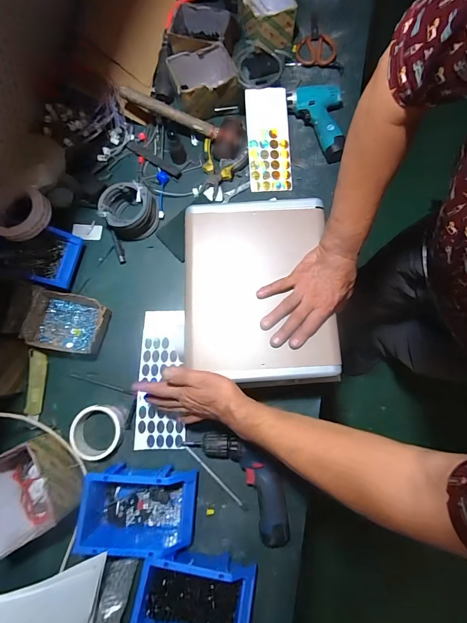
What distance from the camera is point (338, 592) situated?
1362 mm

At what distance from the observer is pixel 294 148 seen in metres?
0.72

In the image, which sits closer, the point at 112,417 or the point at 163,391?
the point at 163,391

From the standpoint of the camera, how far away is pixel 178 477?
0.58 m

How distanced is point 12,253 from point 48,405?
32.3cm

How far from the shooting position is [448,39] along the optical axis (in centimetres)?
22.4

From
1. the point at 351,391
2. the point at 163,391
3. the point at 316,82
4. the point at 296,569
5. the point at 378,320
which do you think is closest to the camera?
the point at 163,391

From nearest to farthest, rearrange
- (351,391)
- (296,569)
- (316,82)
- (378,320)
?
(296,569)
(316,82)
(378,320)
(351,391)

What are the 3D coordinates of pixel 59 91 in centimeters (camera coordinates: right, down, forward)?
(-37.8, -48.5, 65.5)

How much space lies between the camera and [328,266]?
19.47 inches

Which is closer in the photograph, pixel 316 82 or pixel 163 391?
pixel 163 391

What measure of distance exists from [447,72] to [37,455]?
753 mm

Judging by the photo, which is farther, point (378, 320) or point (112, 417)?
point (378, 320)

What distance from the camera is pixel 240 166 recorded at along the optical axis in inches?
28.09

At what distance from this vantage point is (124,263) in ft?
2.30

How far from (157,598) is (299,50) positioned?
48.75 inches

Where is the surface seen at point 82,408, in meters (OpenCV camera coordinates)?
(-0.292, 0.179, 0.655)

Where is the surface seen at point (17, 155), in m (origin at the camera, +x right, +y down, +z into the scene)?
(-0.462, -0.342, 0.666)

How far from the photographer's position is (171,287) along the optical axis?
71.2 cm

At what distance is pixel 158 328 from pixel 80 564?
0.38 meters

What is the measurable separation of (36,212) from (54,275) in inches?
5.42

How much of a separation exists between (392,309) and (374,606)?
1228mm

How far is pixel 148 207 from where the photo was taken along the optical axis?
2.165 ft
